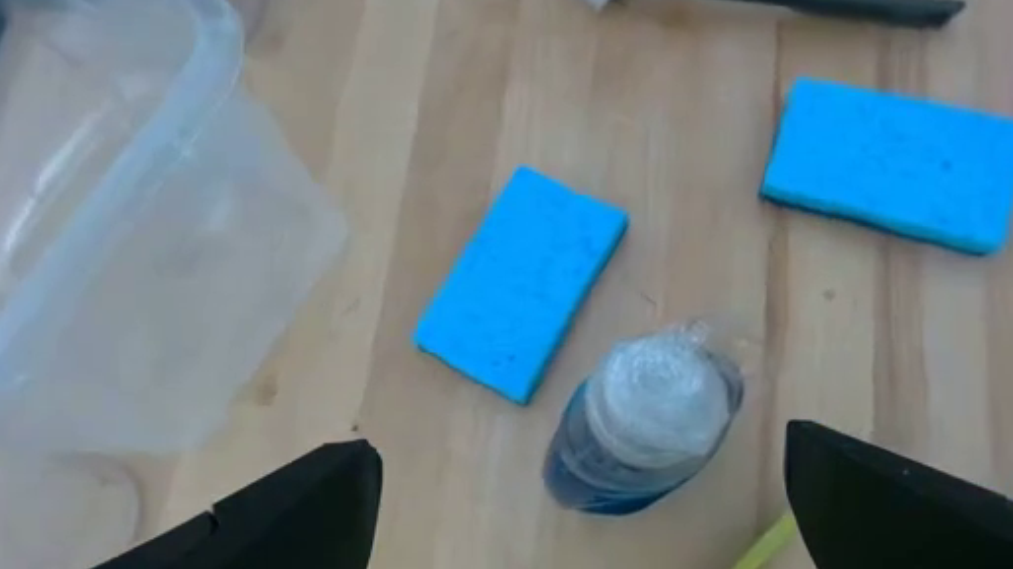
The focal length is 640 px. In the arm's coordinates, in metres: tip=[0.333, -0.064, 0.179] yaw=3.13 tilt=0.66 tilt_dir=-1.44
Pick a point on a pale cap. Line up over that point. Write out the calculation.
Pale cap: at (641, 426)
Going straight down, the gripper lands at: (582, 477)
Gap right in the picture: about 0.013 m
Gap up in the picture: about 0.006 m
Picture right, in the arm's axes = (cos(yaw), sin(yaw)) = (cos(3.13), sin(3.13)) = (-1.000, 0.012)
Picture up, in the arm's axes = (-sin(yaw), cos(yaw)) = (-0.012, -1.000)
Move = gap right * picture right + gap up * picture up = 0.013 * (-1.000, 0.012) + 0.006 * (-0.012, -1.000) = (-0.013, -0.006) m
New position = tip + move = (0.333, -0.064) + (-0.013, -0.006) = (0.320, -0.070) m
Distance to move = sqrt((-0.013)^2 + (-0.006)^2) = 0.014 m
Lined up to begin with (within 0.02 m)? 0.014 < 0.02, so yes
